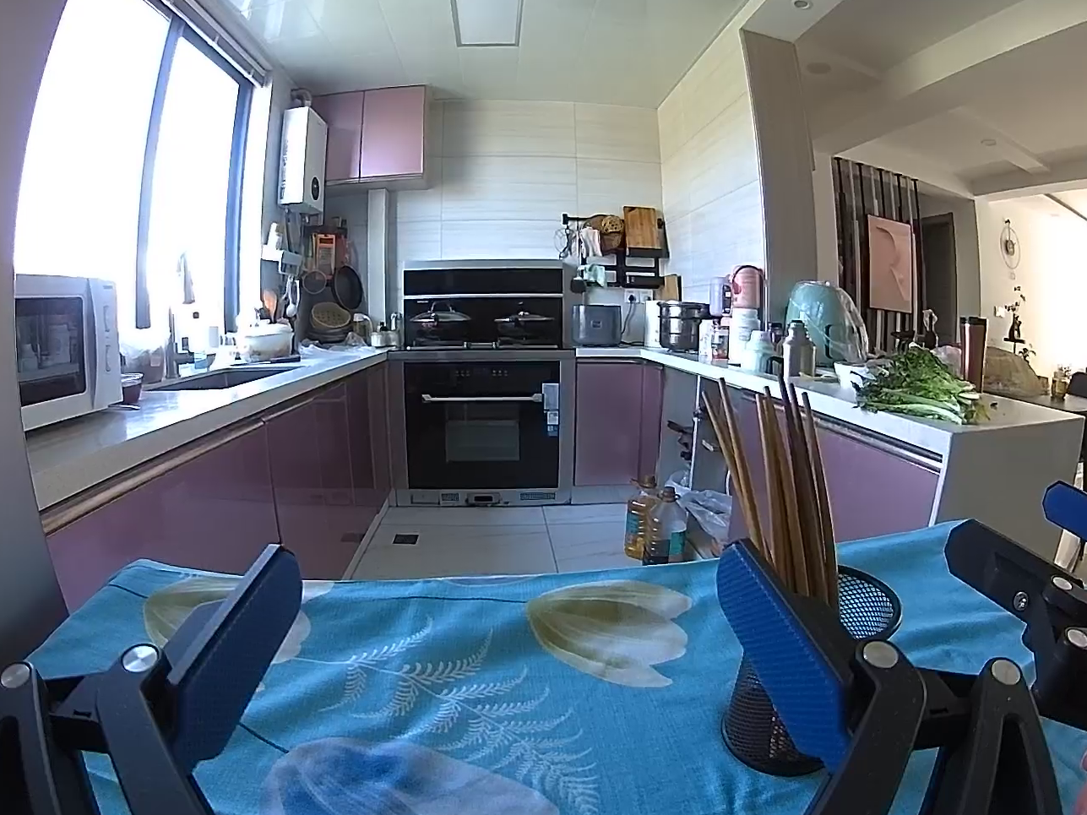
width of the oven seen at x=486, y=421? Around 894 mm, I'd say.
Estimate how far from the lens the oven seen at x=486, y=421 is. Close to 2574 mm.
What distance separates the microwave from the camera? Estimated at 648 mm.
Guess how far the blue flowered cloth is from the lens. Its depth is about 236 mm.
